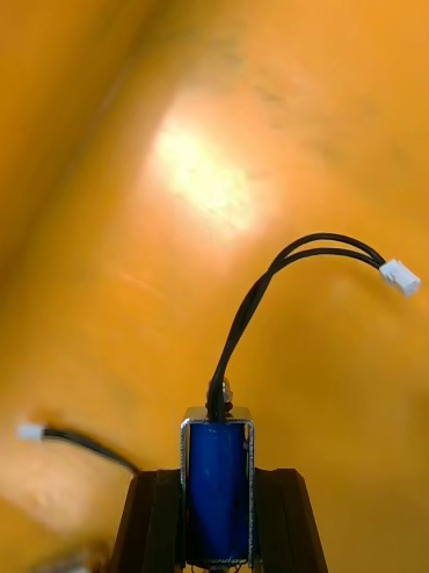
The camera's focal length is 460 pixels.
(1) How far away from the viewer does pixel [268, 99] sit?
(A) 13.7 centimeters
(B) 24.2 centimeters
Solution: (A)
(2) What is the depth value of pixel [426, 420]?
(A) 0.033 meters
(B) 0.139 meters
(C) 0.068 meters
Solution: (B)
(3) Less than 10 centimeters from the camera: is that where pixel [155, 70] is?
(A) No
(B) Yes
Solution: (A)
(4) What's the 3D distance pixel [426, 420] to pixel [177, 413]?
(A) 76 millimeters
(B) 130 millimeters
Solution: (A)
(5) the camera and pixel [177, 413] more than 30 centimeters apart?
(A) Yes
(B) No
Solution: (B)
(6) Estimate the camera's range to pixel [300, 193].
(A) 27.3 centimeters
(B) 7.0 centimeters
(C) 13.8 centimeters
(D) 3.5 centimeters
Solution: (C)
